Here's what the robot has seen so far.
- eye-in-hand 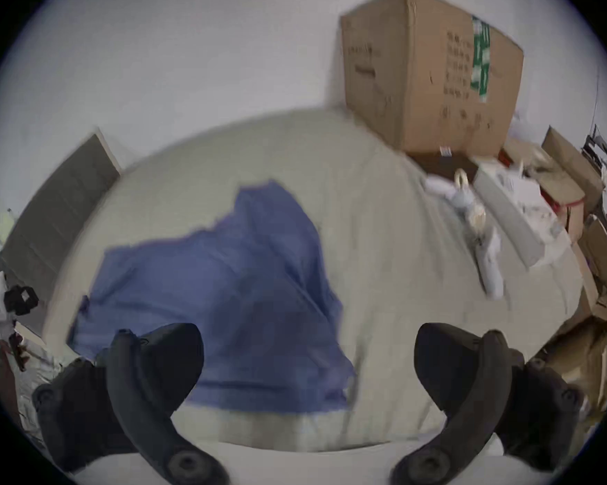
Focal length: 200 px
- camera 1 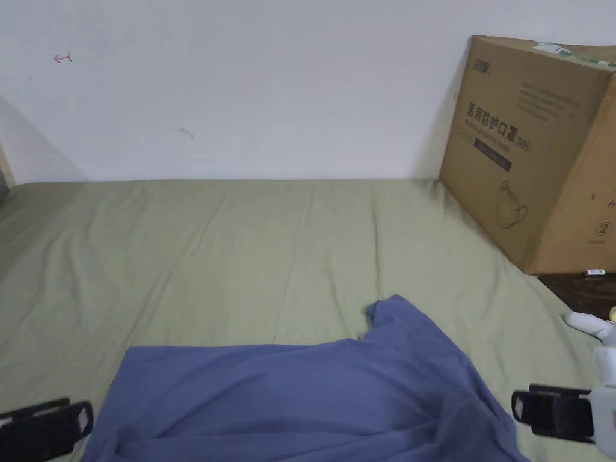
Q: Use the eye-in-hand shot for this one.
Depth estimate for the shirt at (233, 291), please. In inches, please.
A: About 11.8 inches.
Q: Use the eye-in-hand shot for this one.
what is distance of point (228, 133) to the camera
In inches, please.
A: About 29.3 inches.
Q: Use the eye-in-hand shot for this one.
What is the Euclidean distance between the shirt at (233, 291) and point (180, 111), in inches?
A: About 41.9 inches.
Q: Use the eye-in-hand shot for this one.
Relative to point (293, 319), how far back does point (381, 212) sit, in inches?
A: About 4.7 inches.
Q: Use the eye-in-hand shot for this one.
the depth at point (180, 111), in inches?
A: About 30.2 inches.
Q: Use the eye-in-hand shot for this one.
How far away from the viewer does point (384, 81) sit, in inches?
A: About 17.1 inches.
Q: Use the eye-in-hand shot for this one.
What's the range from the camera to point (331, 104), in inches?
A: About 33.7 inches.
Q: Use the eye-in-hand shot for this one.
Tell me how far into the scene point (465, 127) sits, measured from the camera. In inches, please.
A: About 16.1 inches.
